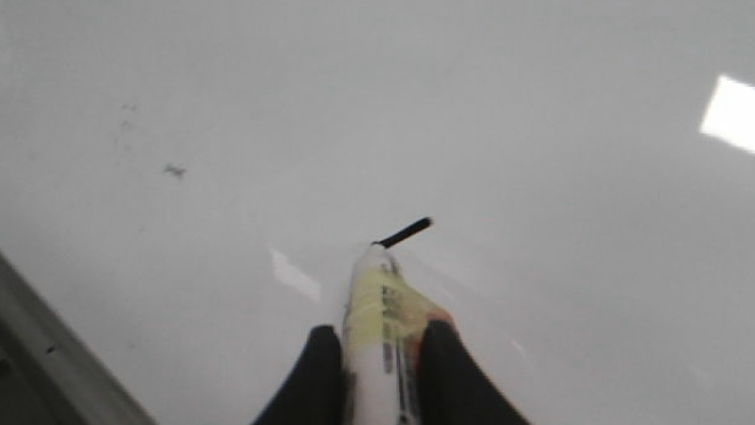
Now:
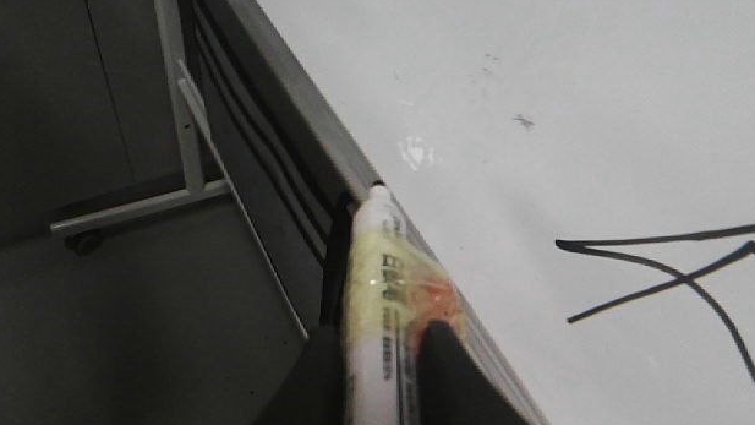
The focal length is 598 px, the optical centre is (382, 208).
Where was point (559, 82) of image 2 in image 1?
[203, 116]
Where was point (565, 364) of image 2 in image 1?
out of view
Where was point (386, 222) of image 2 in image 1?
moved
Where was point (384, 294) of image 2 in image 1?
moved
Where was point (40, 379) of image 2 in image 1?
out of view
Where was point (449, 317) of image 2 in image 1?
moved
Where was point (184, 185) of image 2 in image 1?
out of view
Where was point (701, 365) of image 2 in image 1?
hidden
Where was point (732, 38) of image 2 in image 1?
[356, 23]
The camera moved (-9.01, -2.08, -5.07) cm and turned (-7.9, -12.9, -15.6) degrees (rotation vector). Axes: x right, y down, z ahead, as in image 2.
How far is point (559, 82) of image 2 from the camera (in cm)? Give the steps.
In image 1: (203, 116)
Lens distortion: small
Without the rotation = (203, 116) rotated by (7.9, 12.9, 15.6) degrees = (380, 8)
Shift in x = 380 - 559 = -179 px
Pixels from centre = 380 - 382 = -2 px
Depth = (focal length × move right - pixels from centre × move ahead) / shift = (598 × (-9.01) - (-2) × (-5.07)) / (-179) = (-5387.98 - 10.14) / (-179) = -5398.12 / (-179) = 30.2 cm
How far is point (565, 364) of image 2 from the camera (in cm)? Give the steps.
In image 1: out of view, so can't triangulate
Depth ≈ 27.1 cm
